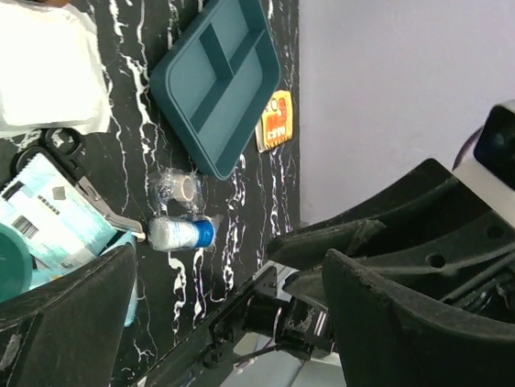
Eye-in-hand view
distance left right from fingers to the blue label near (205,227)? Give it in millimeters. left 28
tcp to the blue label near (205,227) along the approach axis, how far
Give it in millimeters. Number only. 167
